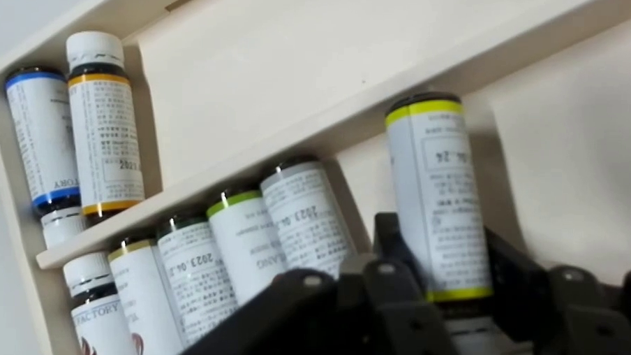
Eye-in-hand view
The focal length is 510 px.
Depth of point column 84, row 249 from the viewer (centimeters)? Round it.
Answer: 20 centimeters
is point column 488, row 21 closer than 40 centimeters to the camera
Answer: yes
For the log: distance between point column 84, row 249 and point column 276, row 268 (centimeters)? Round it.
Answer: 8 centimeters
